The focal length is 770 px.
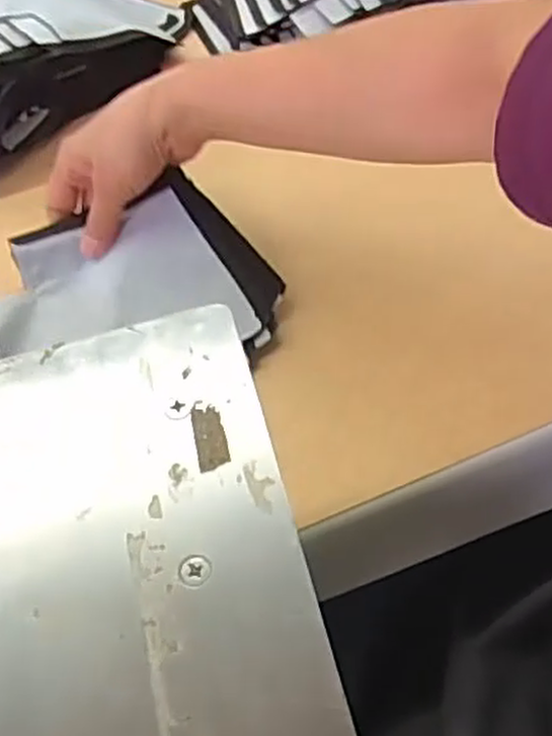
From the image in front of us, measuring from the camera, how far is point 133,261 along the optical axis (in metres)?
0.528

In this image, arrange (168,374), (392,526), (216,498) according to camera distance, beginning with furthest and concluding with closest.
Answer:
(392,526), (168,374), (216,498)

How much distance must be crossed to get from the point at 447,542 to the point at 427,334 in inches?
5.17

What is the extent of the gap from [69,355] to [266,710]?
17.6 centimetres

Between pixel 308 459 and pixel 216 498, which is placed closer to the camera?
pixel 216 498

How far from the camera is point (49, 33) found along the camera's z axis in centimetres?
58.9

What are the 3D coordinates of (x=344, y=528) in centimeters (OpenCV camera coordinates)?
(3.9, 9.0, 42.0)

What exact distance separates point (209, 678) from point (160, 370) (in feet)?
0.438

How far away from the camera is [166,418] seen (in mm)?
327

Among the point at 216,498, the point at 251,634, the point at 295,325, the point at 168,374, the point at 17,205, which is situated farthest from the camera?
the point at 17,205

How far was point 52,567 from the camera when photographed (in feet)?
0.981

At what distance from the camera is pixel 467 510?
44.8 cm

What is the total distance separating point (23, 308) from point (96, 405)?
8.56 inches

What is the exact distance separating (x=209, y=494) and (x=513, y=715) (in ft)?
0.853

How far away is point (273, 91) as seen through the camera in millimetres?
452

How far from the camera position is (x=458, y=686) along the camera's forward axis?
442 mm

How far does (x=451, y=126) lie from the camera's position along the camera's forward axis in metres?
0.407

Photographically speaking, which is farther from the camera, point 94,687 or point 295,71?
point 295,71

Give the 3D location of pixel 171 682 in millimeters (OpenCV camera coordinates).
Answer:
(-36, 109, 265)

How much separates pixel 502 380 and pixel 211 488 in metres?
0.222

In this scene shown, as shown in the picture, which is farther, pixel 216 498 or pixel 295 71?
pixel 295 71

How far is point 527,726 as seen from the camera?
1.397 feet

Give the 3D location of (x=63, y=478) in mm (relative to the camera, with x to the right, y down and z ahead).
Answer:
(-85, 45, 319)
